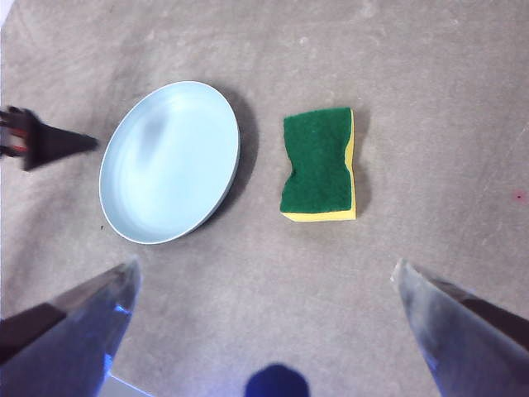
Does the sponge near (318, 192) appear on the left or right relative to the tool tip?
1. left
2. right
2.
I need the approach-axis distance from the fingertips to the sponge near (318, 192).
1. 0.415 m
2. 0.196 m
2.
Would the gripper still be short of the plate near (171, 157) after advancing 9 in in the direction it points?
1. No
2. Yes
2.
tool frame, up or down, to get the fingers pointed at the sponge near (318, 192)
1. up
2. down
2.
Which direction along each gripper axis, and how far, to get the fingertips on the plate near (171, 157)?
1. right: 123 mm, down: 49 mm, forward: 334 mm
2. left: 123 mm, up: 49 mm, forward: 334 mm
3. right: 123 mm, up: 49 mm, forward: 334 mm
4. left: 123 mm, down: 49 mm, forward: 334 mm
4.
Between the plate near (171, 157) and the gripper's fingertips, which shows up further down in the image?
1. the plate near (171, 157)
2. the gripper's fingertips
2.
